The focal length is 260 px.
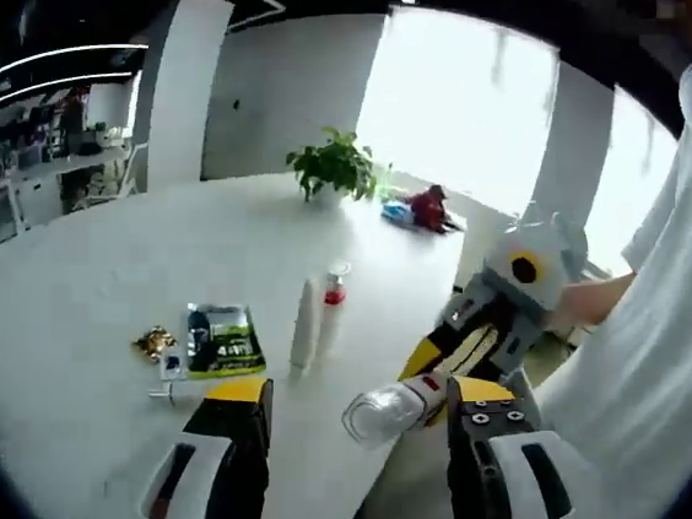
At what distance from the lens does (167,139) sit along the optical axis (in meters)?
2.046

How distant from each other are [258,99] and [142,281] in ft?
10.303

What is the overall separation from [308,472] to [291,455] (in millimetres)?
30

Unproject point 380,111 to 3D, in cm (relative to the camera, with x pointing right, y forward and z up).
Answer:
(34.6, 229.4, 149.5)

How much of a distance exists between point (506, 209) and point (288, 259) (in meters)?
2.216

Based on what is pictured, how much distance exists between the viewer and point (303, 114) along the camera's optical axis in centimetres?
256.2

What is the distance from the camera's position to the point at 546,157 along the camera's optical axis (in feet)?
5.497

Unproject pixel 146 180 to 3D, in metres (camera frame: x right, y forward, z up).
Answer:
(-2.114, 2.057, 0.839)

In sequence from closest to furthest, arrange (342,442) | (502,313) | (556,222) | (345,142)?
(556,222)
(502,313)
(342,442)
(345,142)

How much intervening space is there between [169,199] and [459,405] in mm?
1107

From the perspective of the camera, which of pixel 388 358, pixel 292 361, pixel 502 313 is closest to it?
pixel 502 313

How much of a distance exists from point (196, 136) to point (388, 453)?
126.35 inches

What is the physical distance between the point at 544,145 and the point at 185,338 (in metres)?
2.684

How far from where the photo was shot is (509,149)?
6.148 feet

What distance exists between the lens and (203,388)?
0.284 metres

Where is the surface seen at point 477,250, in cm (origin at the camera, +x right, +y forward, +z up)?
(123.5, 221.3, 8.4)

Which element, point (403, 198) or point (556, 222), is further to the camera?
point (403, 198)

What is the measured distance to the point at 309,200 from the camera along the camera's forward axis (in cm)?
108.5

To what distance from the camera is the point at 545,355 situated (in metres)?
1.727

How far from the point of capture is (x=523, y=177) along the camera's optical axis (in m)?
1.894

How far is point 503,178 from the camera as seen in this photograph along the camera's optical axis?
1.992 m

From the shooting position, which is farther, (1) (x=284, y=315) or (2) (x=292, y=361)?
(1) (x=284, y=315)

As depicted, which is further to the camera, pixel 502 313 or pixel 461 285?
pixel 461 285
